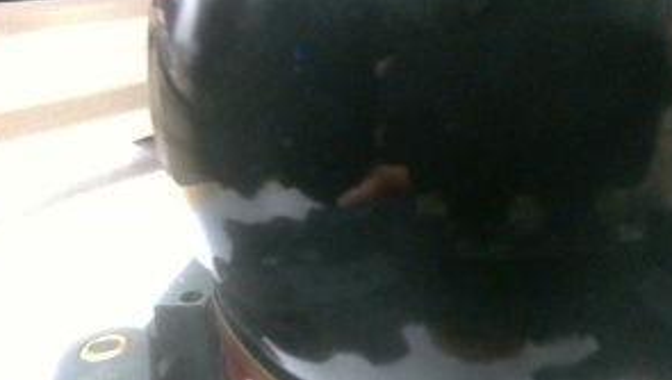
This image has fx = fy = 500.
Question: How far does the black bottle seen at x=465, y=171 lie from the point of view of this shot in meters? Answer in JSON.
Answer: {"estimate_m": 0.04}

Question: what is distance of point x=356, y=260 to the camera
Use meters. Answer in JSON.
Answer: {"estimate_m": 0.05}

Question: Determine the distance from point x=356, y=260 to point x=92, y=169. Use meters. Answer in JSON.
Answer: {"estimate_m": 1.60}

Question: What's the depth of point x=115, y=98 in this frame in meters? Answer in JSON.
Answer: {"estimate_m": 1.48}

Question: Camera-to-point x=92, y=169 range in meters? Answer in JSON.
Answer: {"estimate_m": 1.49}

